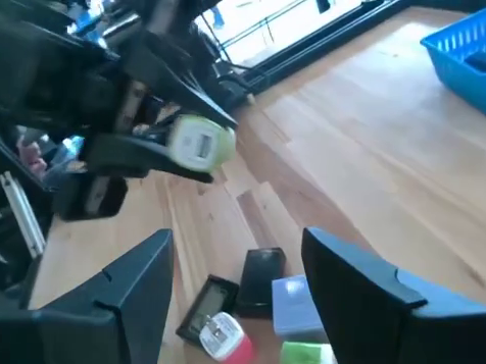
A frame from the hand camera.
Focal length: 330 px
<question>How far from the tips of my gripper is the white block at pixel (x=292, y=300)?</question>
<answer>6.5 in.</answer>
